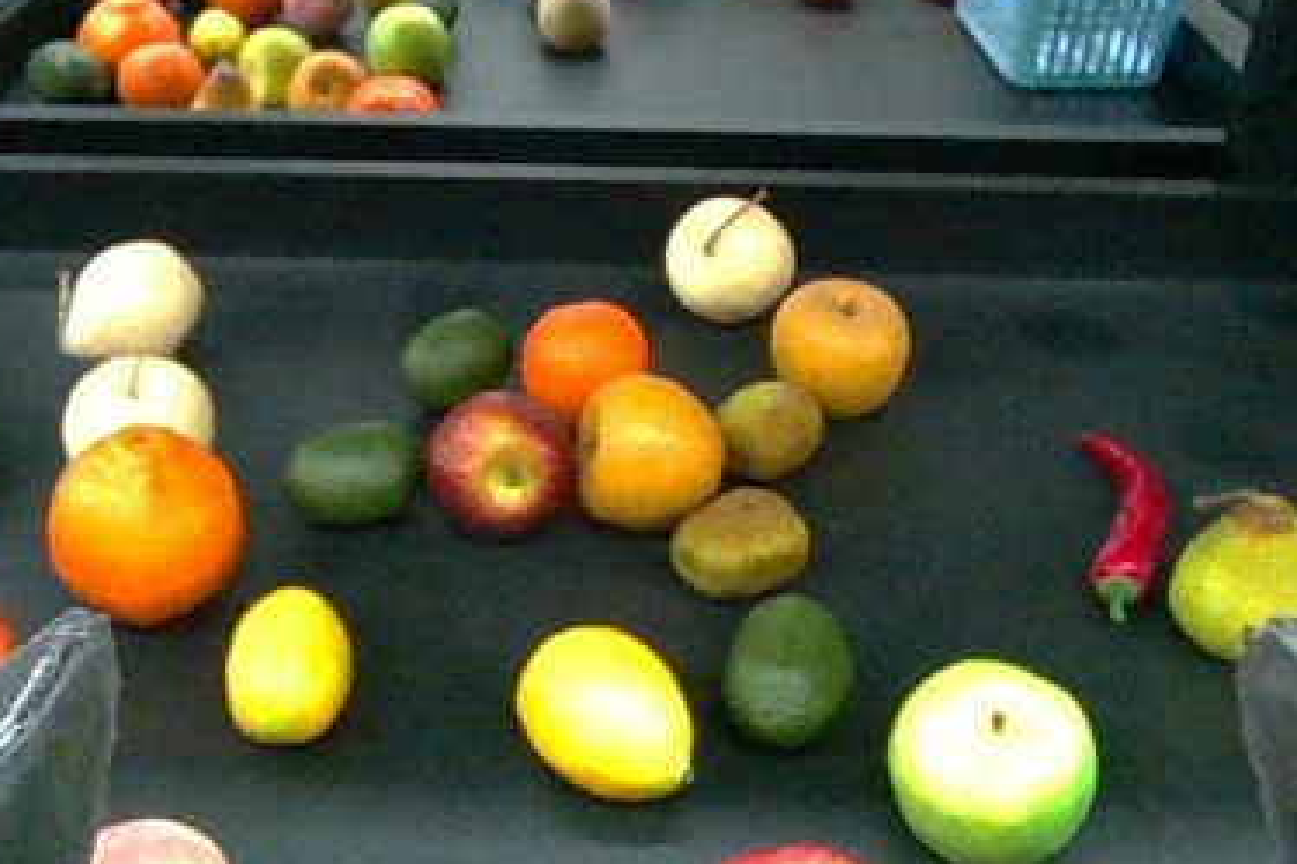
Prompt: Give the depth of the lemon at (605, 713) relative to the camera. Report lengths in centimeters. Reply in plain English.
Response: The distance between the lens and the lemon at (605, 713) is 60 centimeters.

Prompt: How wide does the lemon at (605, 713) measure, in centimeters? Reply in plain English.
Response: The breadth of the lemon at (605, 713) is about 8 centimeters.

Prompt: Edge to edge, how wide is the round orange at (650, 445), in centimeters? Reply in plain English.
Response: Side to side, the width of the round orange at (650, 445) is about 8 centimeters.

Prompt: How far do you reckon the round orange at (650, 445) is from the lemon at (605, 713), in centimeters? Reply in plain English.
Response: Straight-line distance, the round orange at (650, 445) to the lemon at (605, 713): 18 centimeters.

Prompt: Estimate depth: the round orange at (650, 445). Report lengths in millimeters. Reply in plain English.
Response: The range from the camera to the round orange at (650, 445) is 736 millimeters.

